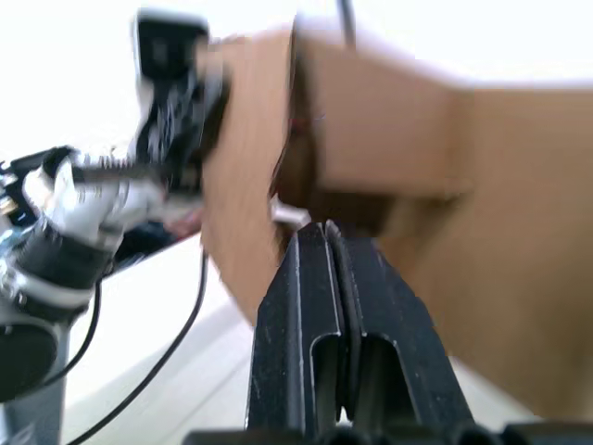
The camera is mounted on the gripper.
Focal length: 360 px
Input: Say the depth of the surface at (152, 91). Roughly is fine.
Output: 19 centimetres.
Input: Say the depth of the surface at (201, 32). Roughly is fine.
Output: 20 centimetres.
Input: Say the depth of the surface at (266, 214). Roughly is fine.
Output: 10 centimetres.
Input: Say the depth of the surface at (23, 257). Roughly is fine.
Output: 25 centimetres.
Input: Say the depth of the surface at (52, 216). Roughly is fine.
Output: 25 centimetres.
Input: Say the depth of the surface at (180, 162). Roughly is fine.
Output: 17 centimetres.
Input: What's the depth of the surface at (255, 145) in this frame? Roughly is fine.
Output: 11 centimetres.
